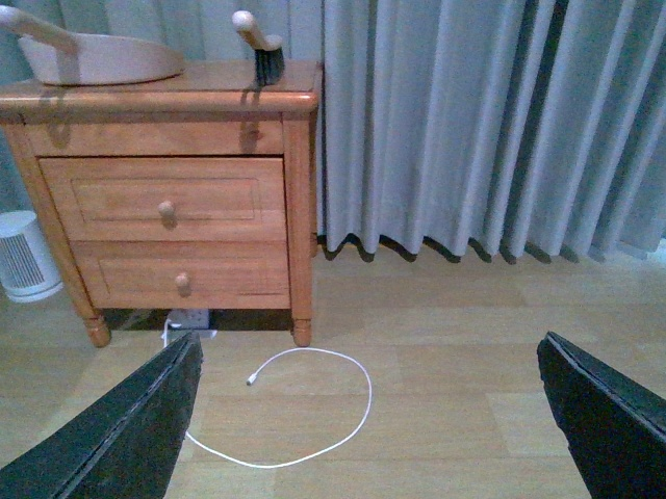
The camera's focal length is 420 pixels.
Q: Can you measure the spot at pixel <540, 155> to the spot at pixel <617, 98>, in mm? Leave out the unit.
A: 190
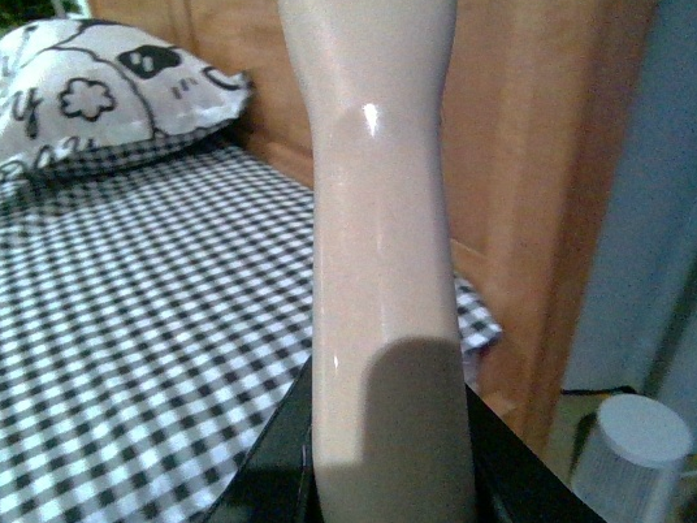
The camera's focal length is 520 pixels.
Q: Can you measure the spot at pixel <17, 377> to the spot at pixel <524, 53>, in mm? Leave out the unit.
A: 477
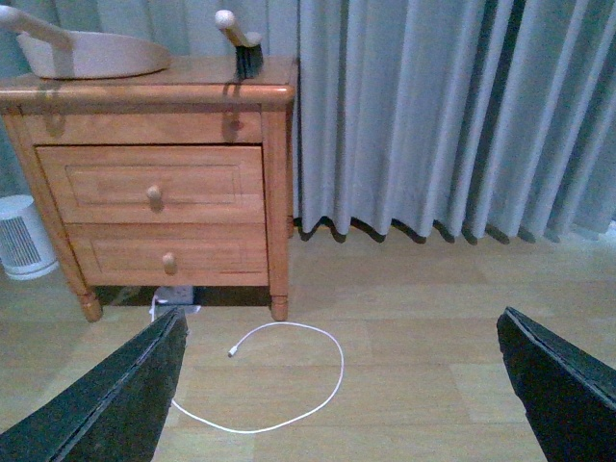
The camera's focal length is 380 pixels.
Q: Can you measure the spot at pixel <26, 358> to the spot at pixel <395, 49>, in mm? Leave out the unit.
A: 1061
